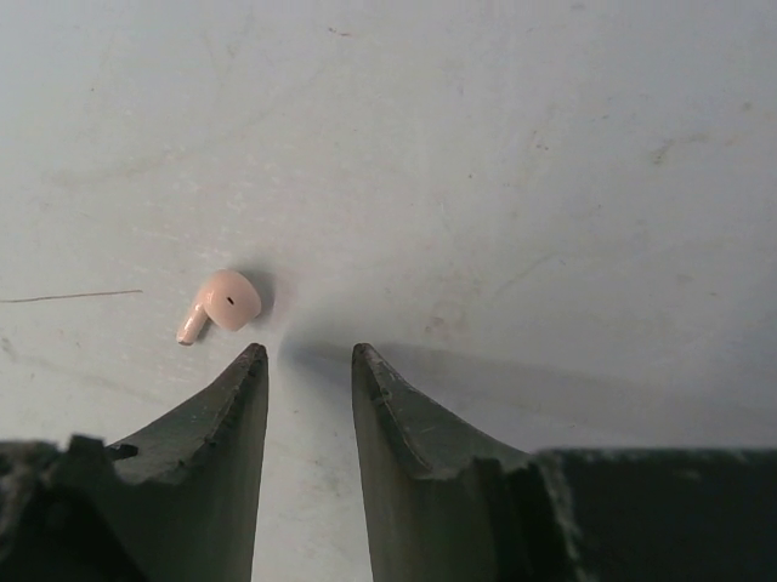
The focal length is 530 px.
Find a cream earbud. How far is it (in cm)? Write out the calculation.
Position in the image: (228, 303)
Edges: (199, 292), (228, 330)
Size in pixels = √((228 - 199)² + (330 - 292)²) = 48 px
Physical size ≈ 1.5 cm
Depth = focal length × physical size / size in pixels = 530 × 1.5 / 48 = 16.6 cm
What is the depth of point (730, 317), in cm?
12.5
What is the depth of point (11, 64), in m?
0.163
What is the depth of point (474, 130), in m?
0.132
